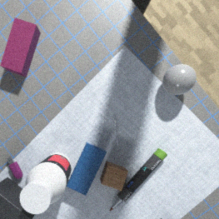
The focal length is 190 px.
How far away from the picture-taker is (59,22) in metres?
0.323

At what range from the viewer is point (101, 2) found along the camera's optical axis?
0.334 m

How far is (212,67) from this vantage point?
1031mm

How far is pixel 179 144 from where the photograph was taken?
0.329m

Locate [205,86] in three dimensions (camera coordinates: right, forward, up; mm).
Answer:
(423, 1021, 91)

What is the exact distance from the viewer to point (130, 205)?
0.309 meters

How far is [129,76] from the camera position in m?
0.329

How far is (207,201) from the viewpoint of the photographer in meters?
0.326

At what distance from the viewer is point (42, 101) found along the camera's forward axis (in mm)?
307

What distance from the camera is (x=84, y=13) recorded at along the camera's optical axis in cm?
32.9

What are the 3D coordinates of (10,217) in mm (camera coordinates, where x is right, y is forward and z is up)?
(-142, 228, -156)
